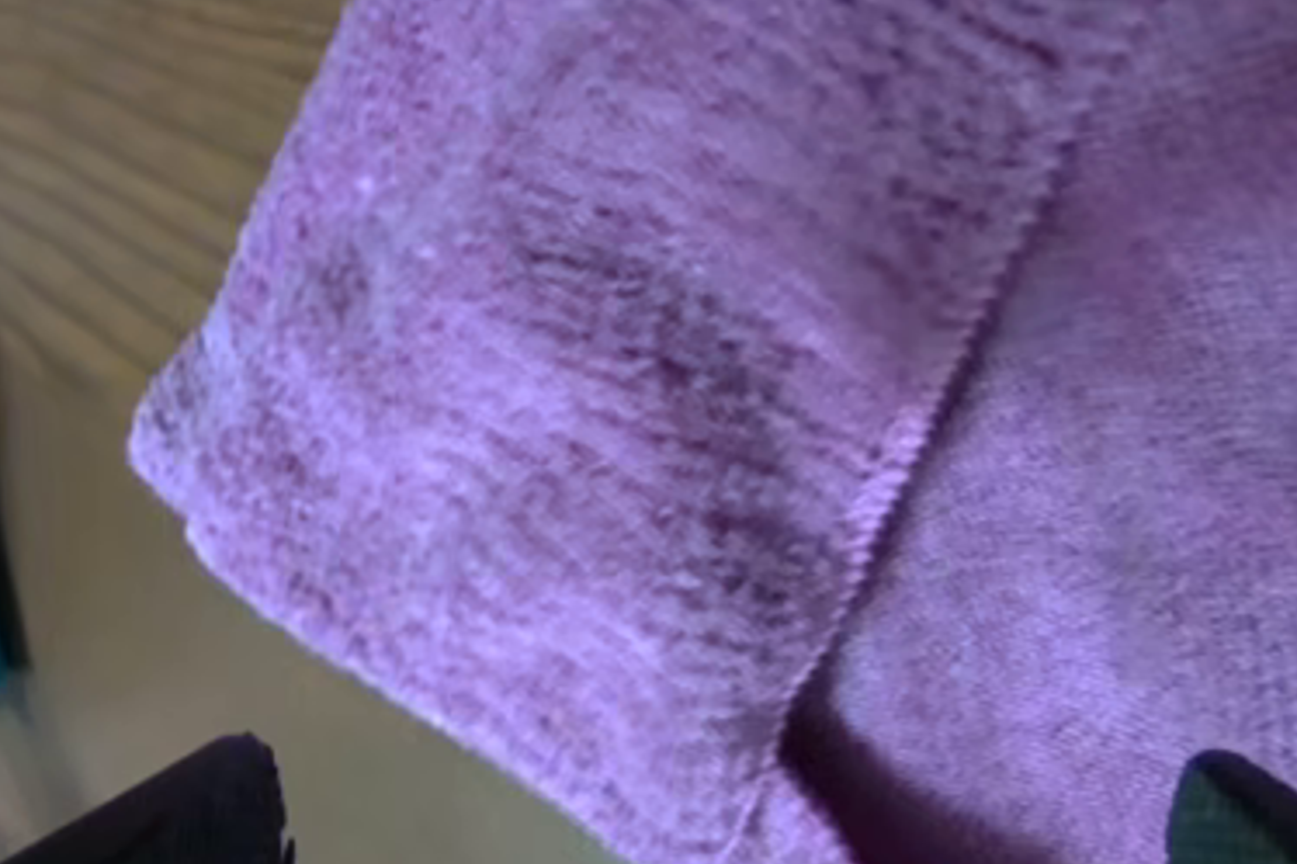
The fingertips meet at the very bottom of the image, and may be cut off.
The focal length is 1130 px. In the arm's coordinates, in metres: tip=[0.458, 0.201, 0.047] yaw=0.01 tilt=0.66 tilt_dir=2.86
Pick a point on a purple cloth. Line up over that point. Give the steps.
Purple cloth: pixel (1017, 334)
Spot straight below the gripper: (995, 610)
Error right in the image ~ 0.001 m
Error up in the image ~ 0.035 m
Image right, in the arm's axes = (cos(yaw), sin(yaw)) = (cos(0.01), sin(0.01)) = (1.000, 0.010)
Image up, in the arm's axes = (-sin(yaw), cos(yaw)) = (-0.010, 1.000)
Move = error right * image right + error up * image up = 0.001 * (1.000, 0.010) + 0.035 * (-0.010, 1.000) = (0.001, 0.035) m
New position = tip + move = (0.458, 0.201) + (0.001, 0.035) = (0.459, 0.236) m
Length of the move = sqrt(0.001**2 + 0.035**2) = 0.035 m
Lined up before the move (within 0.02 m)? 0.035 >= 0.02, so no
